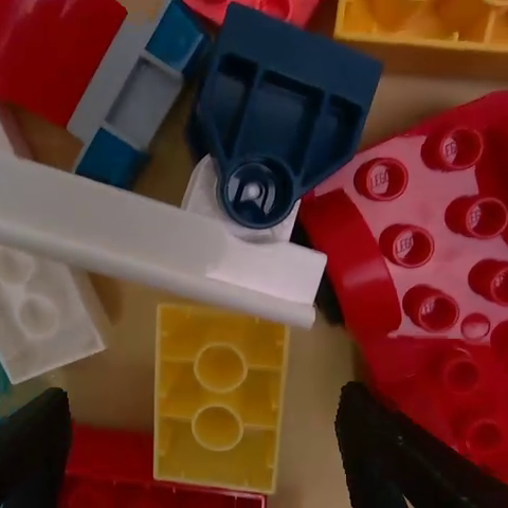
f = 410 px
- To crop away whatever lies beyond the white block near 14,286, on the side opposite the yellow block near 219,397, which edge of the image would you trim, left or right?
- left
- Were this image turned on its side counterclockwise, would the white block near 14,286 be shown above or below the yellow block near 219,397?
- below
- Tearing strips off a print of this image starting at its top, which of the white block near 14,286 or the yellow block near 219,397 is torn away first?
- the white block
